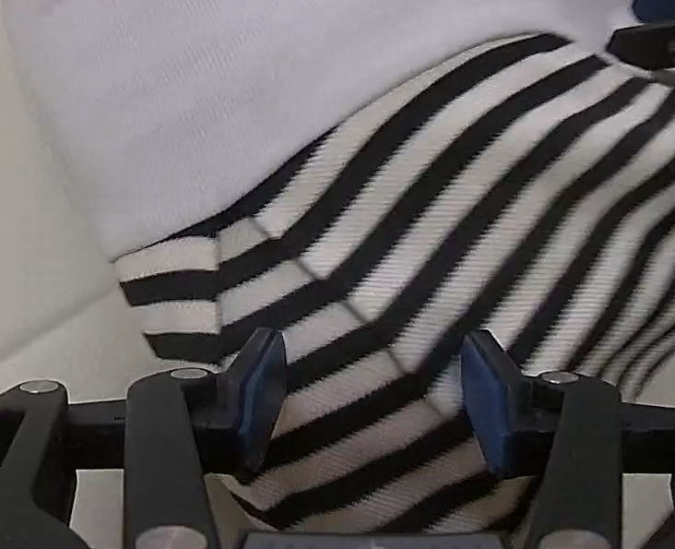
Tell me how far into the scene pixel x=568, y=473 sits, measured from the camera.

That's 7.6 cm.

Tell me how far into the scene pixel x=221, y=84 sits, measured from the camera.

That's 15.9 cm.

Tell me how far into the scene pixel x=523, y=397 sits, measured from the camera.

That's 10.6 cm.

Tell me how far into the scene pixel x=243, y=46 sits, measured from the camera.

That's 16.1 cm.

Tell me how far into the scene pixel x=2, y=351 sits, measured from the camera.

That's 18.7 cm.

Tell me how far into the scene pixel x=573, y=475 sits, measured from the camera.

That's 7.6 cm.

